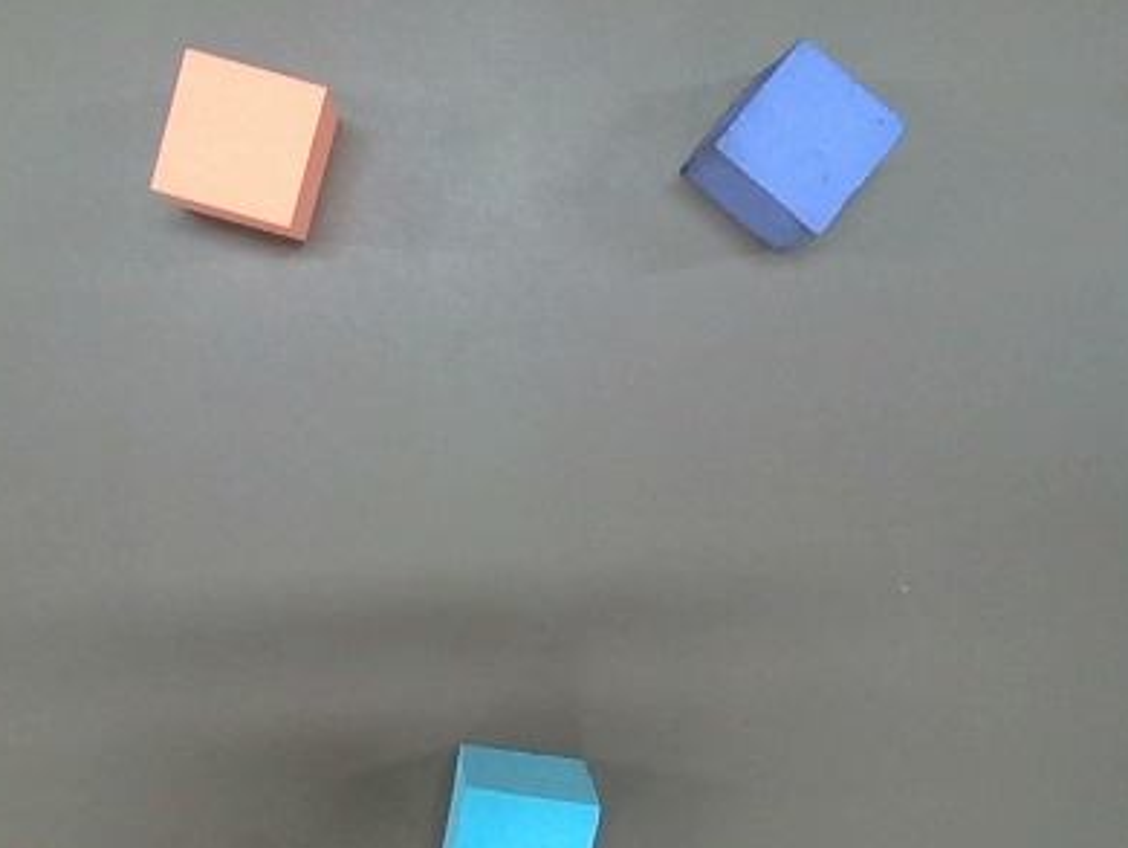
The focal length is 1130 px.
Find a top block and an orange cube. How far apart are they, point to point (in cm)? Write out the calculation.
Top block: at (808, 134), depth ≈ 45.8 cm
Orange cube: at (247, 134), depth ≈ 45.1 cm
Difference across the image ≈ 22.9 cm
Depth difference = 45.8 − 45.1 = 0.7 cm
Distance = √(difference across the image² + depth difference²) = √(22.9² + 0.7²) = 22.9 cm
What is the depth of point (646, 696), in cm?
54.2
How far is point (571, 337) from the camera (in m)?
0.524
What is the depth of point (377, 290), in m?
0.521
